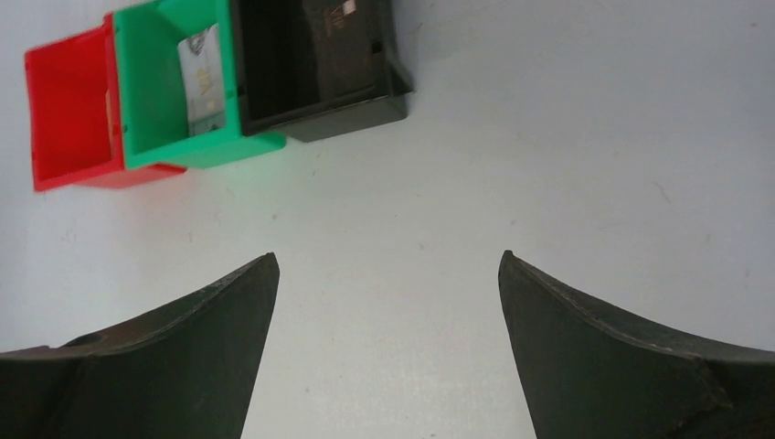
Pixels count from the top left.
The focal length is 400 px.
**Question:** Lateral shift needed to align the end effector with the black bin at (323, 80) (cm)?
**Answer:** left: 5.6cm

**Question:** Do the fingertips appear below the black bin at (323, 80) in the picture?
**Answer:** yes

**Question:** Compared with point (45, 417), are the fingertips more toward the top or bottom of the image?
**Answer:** top

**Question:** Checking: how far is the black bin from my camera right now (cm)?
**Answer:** approx. 34.2cm

